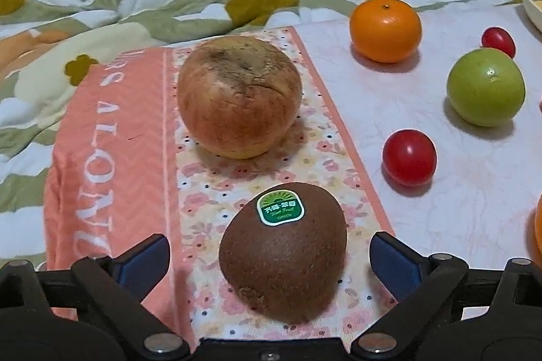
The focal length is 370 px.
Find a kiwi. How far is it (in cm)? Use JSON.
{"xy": [283, 246], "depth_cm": 14.1}
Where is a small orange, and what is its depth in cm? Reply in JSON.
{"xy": [386, 31], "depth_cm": 24.6}
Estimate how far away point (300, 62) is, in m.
0.278
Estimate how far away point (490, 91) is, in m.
0.194
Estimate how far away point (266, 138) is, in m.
0.190
